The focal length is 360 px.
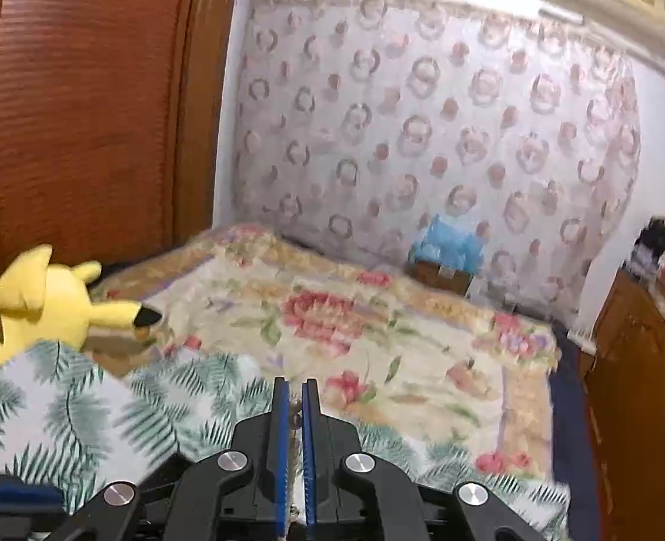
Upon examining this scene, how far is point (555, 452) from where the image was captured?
0.69 metres

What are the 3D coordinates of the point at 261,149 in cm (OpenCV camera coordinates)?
(-41.8, -75.0, 211.2)

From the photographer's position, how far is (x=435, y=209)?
188.8cm

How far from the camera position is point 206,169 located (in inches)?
83.87

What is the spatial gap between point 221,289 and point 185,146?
0.59 meters

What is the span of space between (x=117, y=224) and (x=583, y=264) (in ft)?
7.00

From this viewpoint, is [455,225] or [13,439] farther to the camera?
[455,225]

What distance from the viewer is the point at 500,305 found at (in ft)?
6.09

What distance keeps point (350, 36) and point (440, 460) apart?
6.486ft

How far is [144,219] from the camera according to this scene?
115.6 cm

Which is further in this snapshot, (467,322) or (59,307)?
(467,322)

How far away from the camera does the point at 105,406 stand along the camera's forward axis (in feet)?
1.00

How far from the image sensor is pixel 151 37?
89.2 centimetres

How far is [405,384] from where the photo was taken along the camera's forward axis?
85.5 centimetres

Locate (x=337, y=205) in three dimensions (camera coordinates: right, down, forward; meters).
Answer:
(0.034, -0.375, 2.064)

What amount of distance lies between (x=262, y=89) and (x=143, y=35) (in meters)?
1.17

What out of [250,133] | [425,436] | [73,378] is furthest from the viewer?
[250,133]

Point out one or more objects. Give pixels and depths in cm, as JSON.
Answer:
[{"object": "yellow plush toy", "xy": [21, 311], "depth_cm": 50.5}]
